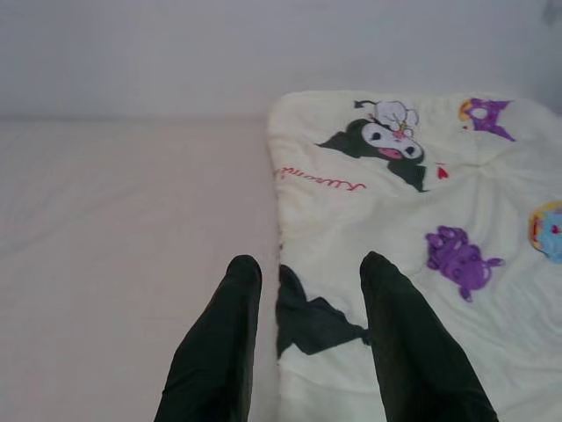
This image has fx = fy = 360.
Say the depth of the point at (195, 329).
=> 7.2 cm.
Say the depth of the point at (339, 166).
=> 59.6 cm.
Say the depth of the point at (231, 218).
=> 57.7 cm.
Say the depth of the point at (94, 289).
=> 48.2 cm.
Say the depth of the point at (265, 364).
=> 40.5 cm.
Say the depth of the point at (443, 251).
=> 47.8 cm.
